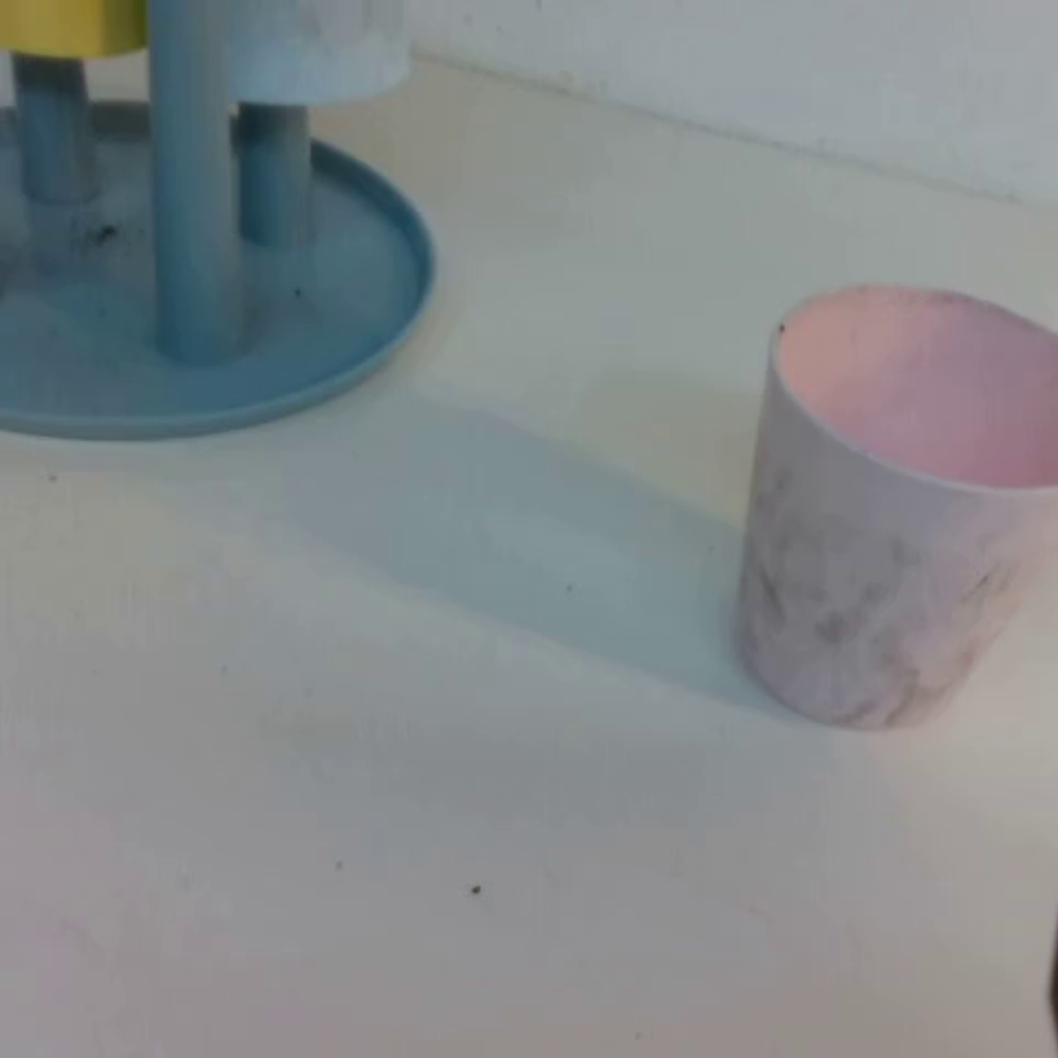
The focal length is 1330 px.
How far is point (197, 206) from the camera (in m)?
0.373
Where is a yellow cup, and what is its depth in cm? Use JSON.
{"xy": [78, 38], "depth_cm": 39.8}
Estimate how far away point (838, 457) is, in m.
0.277
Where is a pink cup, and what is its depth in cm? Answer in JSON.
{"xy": [935, 430], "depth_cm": 35.1}
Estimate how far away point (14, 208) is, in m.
0.444
